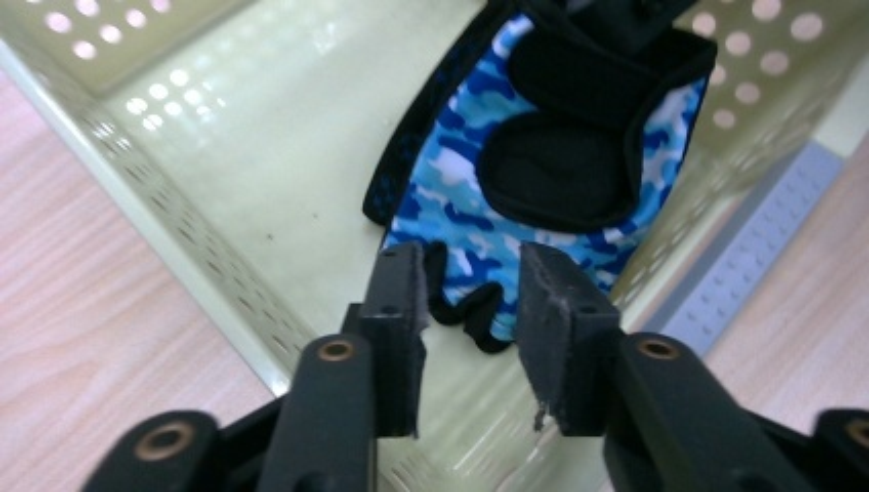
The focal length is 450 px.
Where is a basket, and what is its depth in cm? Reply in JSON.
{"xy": [224, 103], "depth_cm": 23.7}
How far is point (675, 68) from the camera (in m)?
0.13
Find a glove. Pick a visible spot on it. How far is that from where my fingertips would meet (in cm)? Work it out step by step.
Where the fingertips would meet: pixel (472, 275), depth ≈ 11.4 cm
Glove: pixel (538, 146), depth ≈ 14.9 cm
Ahead = object depth − fingertip depth = 14.9 − 11.4 = 3.5 cm
Right of the fingertips ≈ 2.5 cm
Down from the fingertips ≈ -4.1 cm
Total distance = √(ahead² + right² + down²) = √(3.5² + 2.5² + (-4.1)²) = 5.9 cm
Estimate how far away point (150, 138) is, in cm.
22.9
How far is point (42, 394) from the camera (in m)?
0.18
